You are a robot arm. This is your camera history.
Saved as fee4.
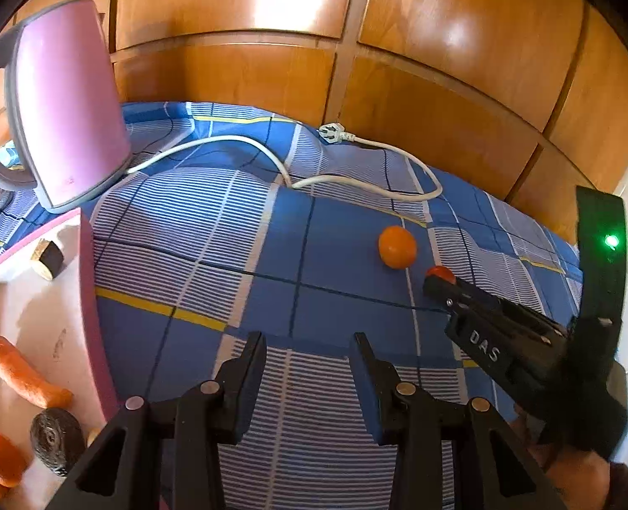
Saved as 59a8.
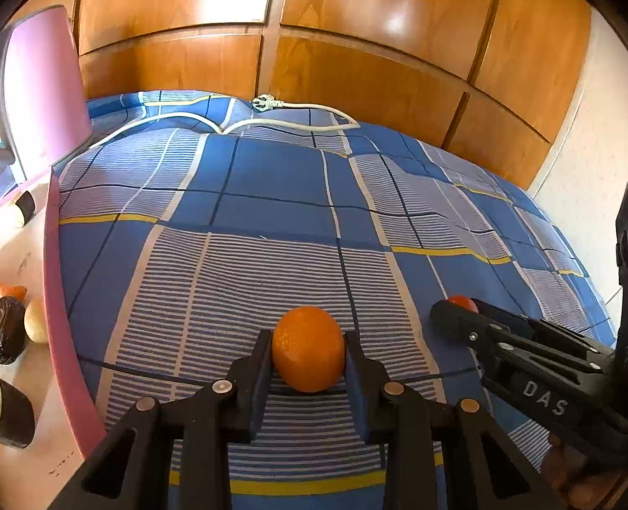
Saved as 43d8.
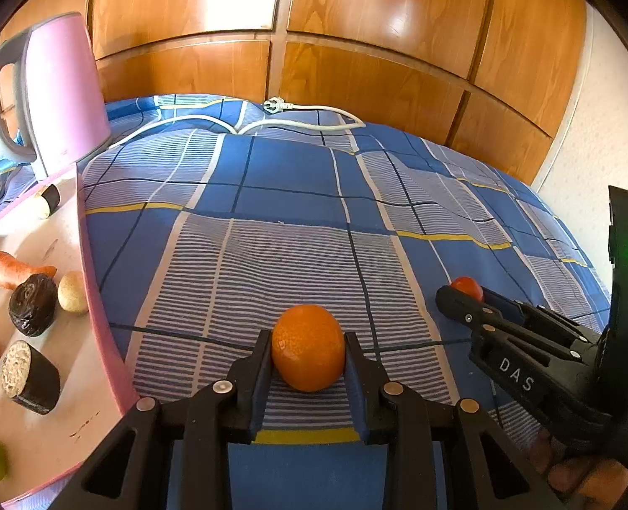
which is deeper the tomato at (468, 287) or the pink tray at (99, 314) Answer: tomato
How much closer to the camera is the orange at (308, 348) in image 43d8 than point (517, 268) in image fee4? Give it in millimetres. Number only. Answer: 168
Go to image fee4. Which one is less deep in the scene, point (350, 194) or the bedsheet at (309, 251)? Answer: bedsheet at (309, 251)
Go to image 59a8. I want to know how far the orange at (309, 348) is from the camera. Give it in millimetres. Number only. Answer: 98
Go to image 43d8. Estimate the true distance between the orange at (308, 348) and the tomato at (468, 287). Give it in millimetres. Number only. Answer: 126
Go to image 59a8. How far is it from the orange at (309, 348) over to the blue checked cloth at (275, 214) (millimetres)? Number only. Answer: 124
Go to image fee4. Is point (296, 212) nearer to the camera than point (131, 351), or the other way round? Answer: point (131, 351)
